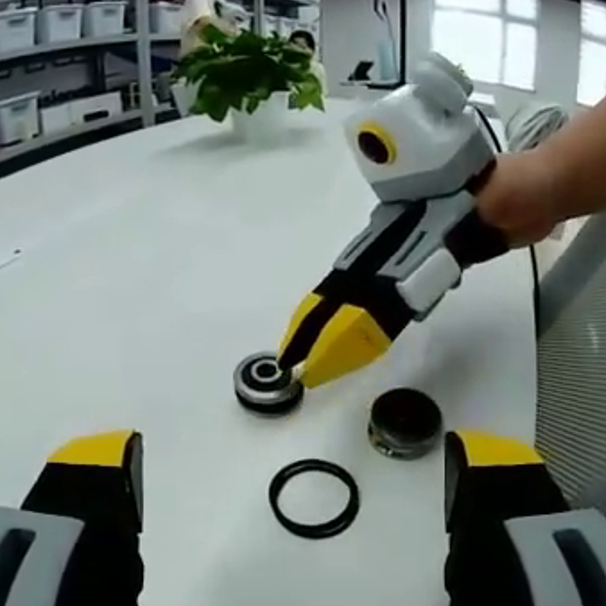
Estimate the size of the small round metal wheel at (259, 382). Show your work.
Physical size ≈ 4.3 cm
Opposite edges: (241, 362), (288, 412)
Size in pixels = sqrt((288 - 241)^2 + (412 - 362)^2) = 69 px
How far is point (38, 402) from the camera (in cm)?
20.6
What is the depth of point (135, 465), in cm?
9.0
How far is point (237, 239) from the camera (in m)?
0.426
